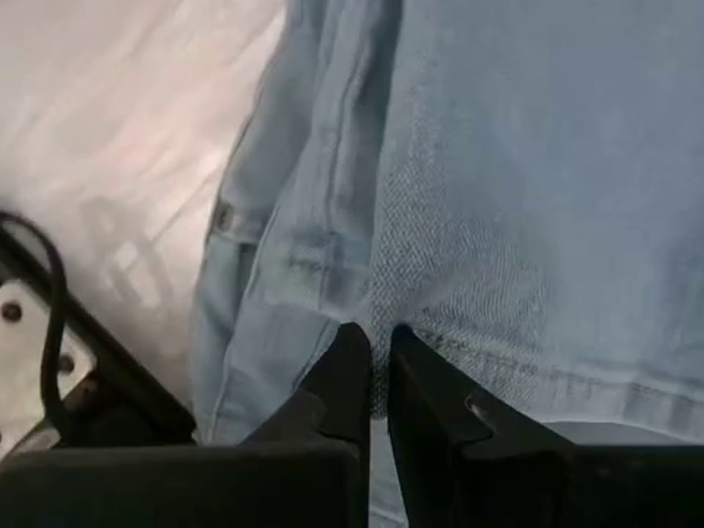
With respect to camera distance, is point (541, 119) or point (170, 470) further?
point (541, 119)

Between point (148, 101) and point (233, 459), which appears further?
point (148, 101)

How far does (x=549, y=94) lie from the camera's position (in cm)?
15.7

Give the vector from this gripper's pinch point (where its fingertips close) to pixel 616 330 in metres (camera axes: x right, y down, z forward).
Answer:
(0.090, 0.004, 0.065)

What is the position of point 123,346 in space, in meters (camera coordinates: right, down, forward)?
(-0.106, 0.039, 0.215)

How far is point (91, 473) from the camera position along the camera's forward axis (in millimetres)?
34

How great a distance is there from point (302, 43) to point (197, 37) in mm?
43

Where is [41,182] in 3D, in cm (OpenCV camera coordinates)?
(-13.7, -3.6, 20.3)

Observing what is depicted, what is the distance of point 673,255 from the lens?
0.577 ft

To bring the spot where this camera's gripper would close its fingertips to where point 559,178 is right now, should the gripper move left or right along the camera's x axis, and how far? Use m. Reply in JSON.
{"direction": "right", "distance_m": 0.064}

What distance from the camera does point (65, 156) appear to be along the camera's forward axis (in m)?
0.199

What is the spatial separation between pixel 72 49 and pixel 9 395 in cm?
15.1

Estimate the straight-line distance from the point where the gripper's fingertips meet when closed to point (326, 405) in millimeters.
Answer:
42

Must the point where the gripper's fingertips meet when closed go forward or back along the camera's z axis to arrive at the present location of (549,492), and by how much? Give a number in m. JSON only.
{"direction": "back", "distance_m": 0.072}

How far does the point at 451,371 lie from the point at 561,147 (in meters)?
0.111

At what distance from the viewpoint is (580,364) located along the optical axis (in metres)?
0.171

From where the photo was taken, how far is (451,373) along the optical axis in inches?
3.18

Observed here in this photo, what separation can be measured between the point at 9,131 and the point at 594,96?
9.16 inches

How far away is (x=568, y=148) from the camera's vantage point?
16.2 cm

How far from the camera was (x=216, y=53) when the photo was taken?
0.186m

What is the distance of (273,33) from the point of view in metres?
0.182

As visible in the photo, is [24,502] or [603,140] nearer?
[24,502]

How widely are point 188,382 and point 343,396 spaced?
0.166 m

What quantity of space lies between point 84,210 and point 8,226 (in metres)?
0.034

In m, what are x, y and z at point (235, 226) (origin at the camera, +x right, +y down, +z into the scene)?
(-0.049, -0.015, 0.196)
